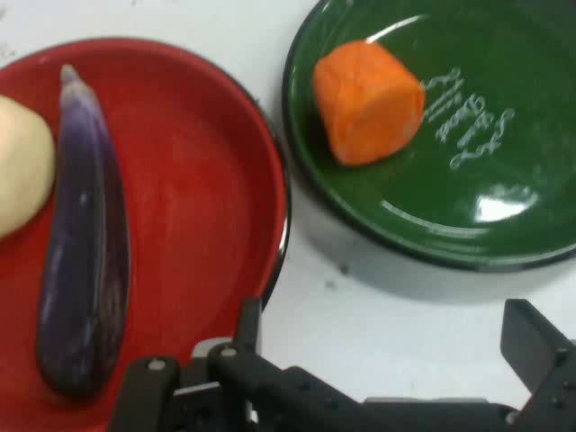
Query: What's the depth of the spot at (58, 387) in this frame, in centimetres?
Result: about 28.2 centimetres
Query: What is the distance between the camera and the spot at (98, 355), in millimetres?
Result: about 285 millimetres
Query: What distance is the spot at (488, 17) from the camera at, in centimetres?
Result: about 36.1 centimetres
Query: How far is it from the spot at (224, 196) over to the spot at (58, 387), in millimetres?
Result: about 137 millimetres
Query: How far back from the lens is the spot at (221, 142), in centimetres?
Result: about 34.2 centimetres
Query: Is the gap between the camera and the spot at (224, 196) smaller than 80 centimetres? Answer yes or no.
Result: yes
